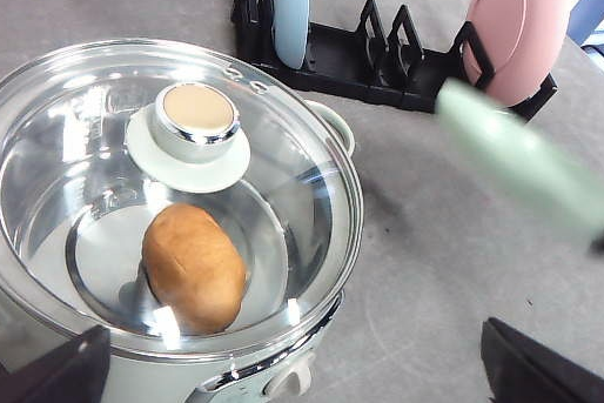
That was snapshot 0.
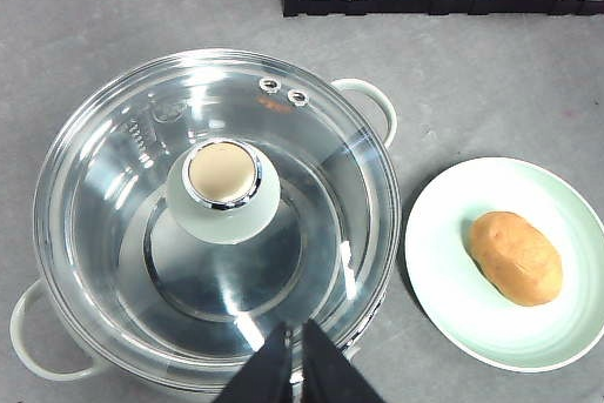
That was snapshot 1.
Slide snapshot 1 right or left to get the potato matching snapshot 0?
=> left
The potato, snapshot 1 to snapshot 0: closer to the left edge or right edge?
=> left edge
